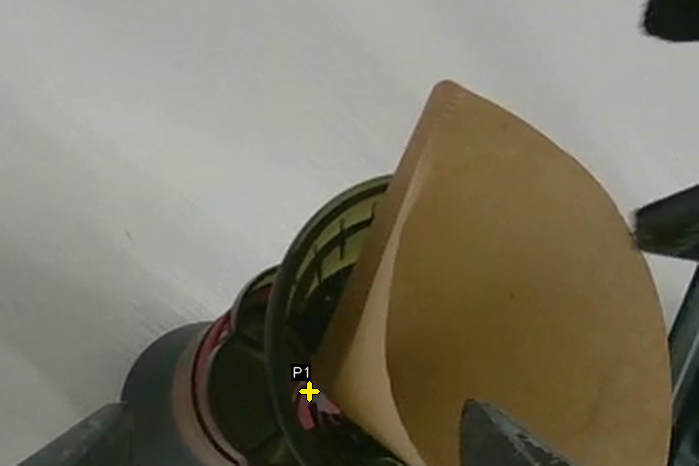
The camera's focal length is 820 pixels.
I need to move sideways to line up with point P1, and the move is 0.3cm right.
